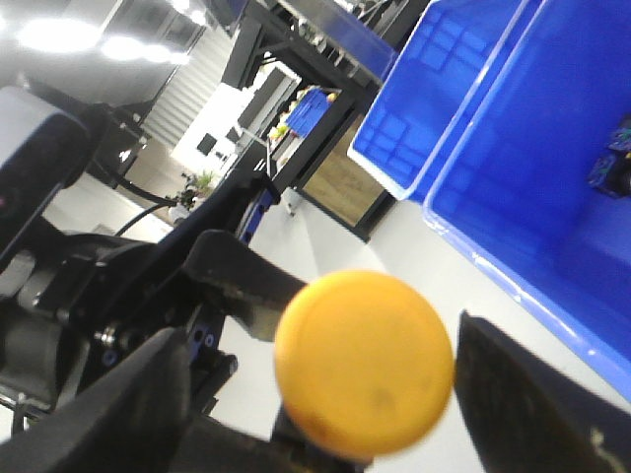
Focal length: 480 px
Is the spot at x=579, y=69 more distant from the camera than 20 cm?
yes
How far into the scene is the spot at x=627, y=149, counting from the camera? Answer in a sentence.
It's about 47.1 cm away.
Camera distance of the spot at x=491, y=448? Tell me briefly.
Depth: 9.8 cm.
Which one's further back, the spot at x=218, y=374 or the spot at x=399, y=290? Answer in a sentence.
That's the spot at x=218, y=374.
